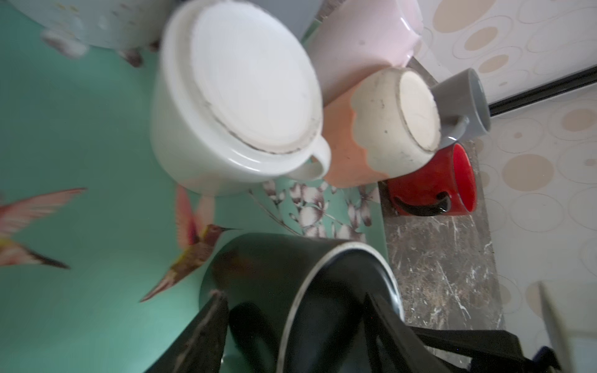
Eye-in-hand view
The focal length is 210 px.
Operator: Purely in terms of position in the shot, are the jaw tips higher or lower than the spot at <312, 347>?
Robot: Higher
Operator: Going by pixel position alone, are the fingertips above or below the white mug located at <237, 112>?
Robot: Below
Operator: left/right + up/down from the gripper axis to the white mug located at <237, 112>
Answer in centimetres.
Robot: Left by 2 cm, up by 7 cm
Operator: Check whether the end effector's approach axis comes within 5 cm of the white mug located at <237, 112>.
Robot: No
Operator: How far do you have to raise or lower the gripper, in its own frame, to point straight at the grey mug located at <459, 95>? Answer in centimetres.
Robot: Up by 7 cm
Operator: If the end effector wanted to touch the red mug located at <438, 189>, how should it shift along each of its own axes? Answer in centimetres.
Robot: Right by 18 cm, down by 3 cm, forward by 16 cm
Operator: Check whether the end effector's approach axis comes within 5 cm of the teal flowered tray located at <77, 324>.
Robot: No
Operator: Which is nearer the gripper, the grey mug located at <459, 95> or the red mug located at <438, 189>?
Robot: The red mug
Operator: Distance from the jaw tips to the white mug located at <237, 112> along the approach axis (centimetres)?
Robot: 3 cm
